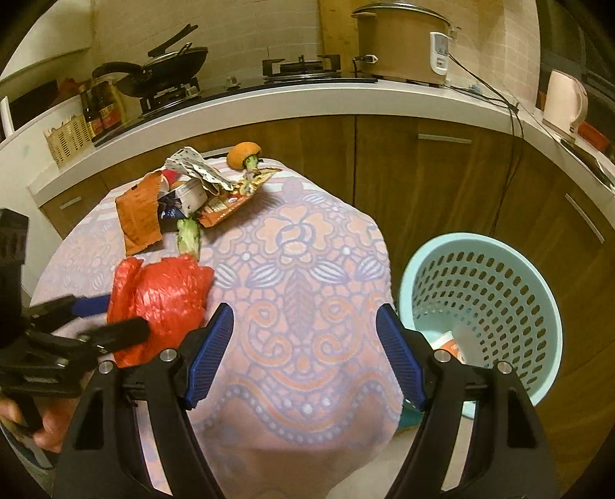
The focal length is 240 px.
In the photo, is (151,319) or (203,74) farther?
(203,74)

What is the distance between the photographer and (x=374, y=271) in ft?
0.701

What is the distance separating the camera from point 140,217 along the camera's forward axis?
0.240 m

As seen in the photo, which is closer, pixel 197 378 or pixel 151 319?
pixel 197 378

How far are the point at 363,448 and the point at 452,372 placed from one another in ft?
0.402

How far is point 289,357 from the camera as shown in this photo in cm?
16.3

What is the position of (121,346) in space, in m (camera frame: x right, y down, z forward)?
(-0.112, 0.059, 0.101)

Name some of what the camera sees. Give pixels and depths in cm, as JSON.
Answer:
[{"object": "orange fruit", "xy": [244, 153], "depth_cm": 33.6}, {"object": "light blue perforated bin", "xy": [488, 307], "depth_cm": 33.0}, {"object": "curved counter", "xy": [307, 103], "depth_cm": 34.7}]

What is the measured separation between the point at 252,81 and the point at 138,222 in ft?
1.701

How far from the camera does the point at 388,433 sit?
145mm

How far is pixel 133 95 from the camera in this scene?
44.5 cm

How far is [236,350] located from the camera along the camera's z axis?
0.167 metres

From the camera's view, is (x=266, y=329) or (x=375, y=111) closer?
(x=266, y=329)

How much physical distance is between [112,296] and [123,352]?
44mm

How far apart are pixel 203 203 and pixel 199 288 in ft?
0.442

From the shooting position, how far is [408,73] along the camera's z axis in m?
0.429

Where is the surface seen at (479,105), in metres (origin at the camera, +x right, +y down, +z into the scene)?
(0.359, -0.300, 0.324)

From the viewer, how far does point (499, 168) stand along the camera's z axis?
0.434 meters
